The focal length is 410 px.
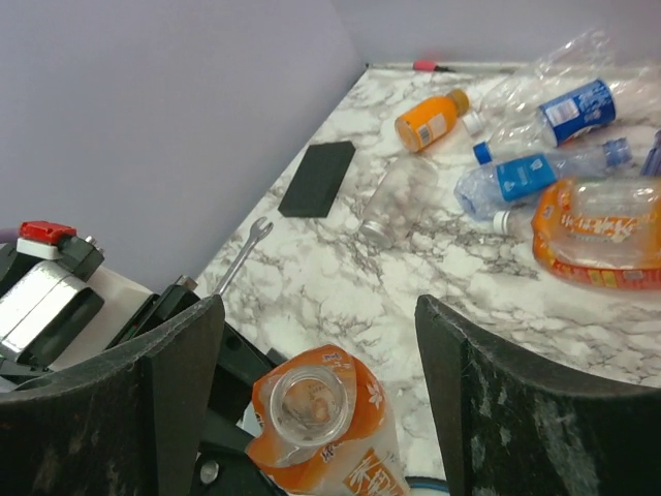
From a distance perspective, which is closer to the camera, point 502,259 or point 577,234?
point 577,234

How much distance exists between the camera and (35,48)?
1.838ft

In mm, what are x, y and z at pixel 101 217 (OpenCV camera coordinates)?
(-399, -58, 691)

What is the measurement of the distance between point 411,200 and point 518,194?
172mm

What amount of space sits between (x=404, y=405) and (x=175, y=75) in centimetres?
63.8

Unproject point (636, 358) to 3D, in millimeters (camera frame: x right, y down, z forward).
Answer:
(291, 103, 384)

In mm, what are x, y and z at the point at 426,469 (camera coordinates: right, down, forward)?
(97, 230, 423)

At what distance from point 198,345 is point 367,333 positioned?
0.439 metres

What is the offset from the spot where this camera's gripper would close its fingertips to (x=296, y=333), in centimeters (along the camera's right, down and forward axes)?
(-4.9, 10.3, 45.5)

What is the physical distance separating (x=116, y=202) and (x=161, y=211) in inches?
3.15

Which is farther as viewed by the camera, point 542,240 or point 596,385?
point 542,240

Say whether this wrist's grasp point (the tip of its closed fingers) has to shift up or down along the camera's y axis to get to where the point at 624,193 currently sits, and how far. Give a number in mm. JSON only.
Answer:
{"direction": "up", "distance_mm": 80}

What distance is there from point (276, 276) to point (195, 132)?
0.311 m

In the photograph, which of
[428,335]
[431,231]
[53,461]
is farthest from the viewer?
[431,231]

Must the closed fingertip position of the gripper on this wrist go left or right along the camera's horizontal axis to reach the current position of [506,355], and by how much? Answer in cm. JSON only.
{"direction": "right", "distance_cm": 4.3}

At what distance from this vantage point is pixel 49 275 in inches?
7.03

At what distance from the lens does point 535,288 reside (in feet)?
1.529

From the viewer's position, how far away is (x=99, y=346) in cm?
21.3

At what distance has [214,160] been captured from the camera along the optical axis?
0.788m

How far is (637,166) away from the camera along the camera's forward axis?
0.481 meters

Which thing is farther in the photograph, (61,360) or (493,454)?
(61,360)

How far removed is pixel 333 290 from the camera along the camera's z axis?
613 mm

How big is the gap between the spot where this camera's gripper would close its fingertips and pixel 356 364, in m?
0.060

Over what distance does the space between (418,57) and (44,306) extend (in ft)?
2.717

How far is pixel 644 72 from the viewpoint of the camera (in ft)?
1.755

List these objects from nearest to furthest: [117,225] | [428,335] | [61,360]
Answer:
[428,335] < [61,360] < [117,225]

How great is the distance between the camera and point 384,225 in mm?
572
